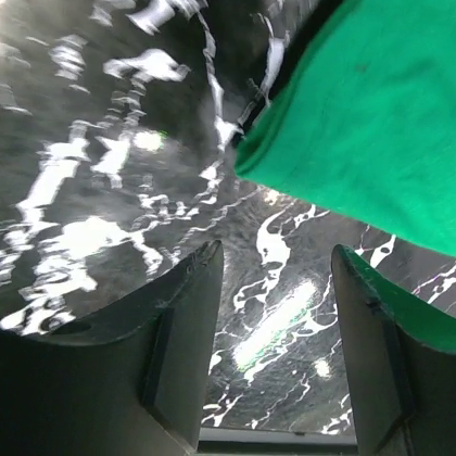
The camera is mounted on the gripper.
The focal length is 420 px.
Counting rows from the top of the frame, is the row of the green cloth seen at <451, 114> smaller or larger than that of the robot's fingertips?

The row number is smaller for the green cloth seen at <451, 114>.

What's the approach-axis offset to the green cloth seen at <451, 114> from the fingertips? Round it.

The gripper's remaining advance to be level with the green cloth seen at <451, 114> is 2 inches.

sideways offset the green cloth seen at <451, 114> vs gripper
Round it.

With respect to the gripper tips, the lateral displacement of the green cloth seen at <451, 114> is 3 inches to the right.

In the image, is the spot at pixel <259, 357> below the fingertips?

Yes.

